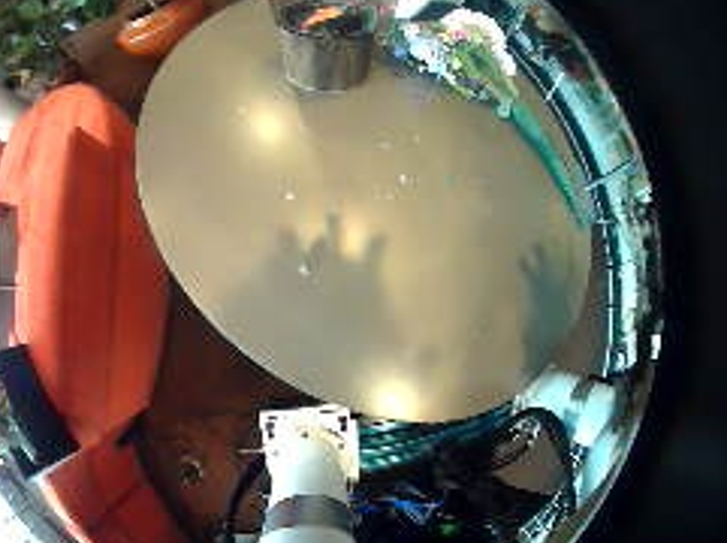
### What's the distance between the surface at x=221, y=233 and the surface at x=188, y=384? No need to be exact. Spell it out.
One hundred one centimetres

### I'm trying to figure out if the surface at x=107, y=260 or the surface at x=273, y=354 is closer to the camera. Which?
The surface at x=273, y=354

### Compute the norm of the vector from the surface at x=372, y=393 to the surface at x=107, y=260. No need to be exact. Spell it out.
Eighty centimetres

### Distance, the surface at x=273, y=354 to the surface at x=390, y=227? No need to be exact. Spell it out.
Nineteen centimetres

### What's the range from the camera to the surface at x=188, y=384? No need to be exact. Spell it out.
Seventy-five centimetres

### From the camera, how far is the surface at x=390, y=227? No need to be exact. Spell it out.
Twenty-six centimetres

